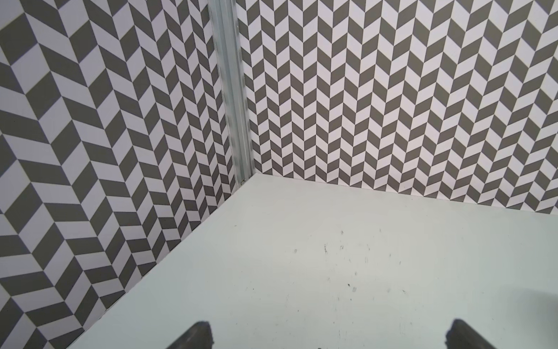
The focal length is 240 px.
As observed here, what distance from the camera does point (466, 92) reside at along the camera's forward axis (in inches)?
14.10

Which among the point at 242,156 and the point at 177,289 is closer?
the point at 177,289

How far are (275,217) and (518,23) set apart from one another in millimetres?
447

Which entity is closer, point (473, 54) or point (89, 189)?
point (89, 189)

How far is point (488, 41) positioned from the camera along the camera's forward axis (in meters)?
0.327

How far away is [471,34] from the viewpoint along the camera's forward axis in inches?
13.06

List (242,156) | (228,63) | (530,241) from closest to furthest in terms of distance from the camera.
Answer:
(530,241)
(228,63)
(242,156)

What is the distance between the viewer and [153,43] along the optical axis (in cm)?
34.4

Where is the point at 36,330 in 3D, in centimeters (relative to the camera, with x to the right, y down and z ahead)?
(-22.9, 14.0, 26.1)

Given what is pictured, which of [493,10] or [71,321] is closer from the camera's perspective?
[71,321]

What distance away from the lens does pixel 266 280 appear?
0.280 m

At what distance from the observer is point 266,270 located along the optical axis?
0.293 metres

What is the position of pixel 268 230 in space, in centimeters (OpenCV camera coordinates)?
(-1.2, 8.1, 36.2)

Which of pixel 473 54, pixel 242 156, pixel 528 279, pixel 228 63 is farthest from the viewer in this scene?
pixel 242 156

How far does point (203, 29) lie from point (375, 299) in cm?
44.8

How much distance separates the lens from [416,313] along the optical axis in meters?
0.222

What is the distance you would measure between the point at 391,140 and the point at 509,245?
23.6 centimetres

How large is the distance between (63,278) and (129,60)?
0.232m

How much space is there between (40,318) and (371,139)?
48.4cm

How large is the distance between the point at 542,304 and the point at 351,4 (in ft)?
1.474

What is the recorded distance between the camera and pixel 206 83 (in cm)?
44.8

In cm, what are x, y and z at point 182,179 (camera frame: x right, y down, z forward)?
(-15.2, 1.0, 42.0)

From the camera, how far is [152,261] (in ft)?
1.227
